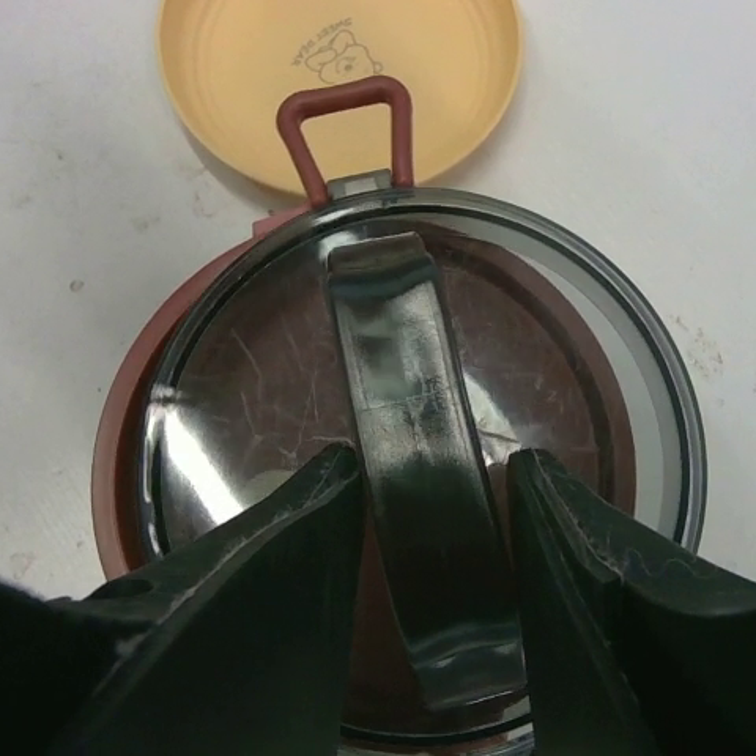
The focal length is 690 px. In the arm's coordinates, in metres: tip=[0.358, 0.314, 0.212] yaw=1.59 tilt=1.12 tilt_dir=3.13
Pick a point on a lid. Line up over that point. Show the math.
Lid: pixel (418, 322)
Where the gripper would land: (434, 460)
Gap right in the picture ≈ -0.004 m
Gap up in the picture ≈ 0.026 m
Picture right, in the arm's axes = (cos(yaw), sin(yaw)) = (cos(1.59), sin(1.59)) = (-0.019, 1.000)
Picture up, in the arm's axes = (-sin(yaw), cos(yaw)) = (-1.000, -0.019)
Move = gap right × picture right + gap up × picture up = -0.004 × (-0.019, 1.000) + 0.026 × (-1.000, -0.019) = (-0.026, -0.004) m
New position = tip + move = (0.358, 0.314) + (-0.026, -0.004) = (0.332, 0.310) m
Length of the move = √((-0.026)² + (-0.004)²) = 0.026 m
Lined up already (within 0.02 m)? 0.026 ≥ 0.02, so no
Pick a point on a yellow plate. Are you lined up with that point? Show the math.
Yellow plate: pixel (246, 51)
Where the gripper would land: (434, 460)
Gap right in the picture ≈ -0.101 m
Gap up in the picture ≈ 0.257 m
Picture right, in the arm's axes = (cos(yaw), sin(yaw)) = (cos(1.59), sin(1.59)) = (-0.019, 1.000)
Picture up, in the arm's axes = (-sin(yaw), cos(yaw)) = (-1.000, -0.019)
Move = gap right × picture right + gap up × picture up = -0.101 × (-0.019, 1.000) + 0.257 × (-1.000, -0.019) = (-0.255, -0.106) m
New position = tip + move = (0.358, 0.314) + (-0.255, -0.106) = (0.103, 0.208) m
Length of the move = √((-0.255)² + (-0.106)²) = 0.276 m
Lined up (within 0.02 m)? 0.276 ≥ 0.02, so no
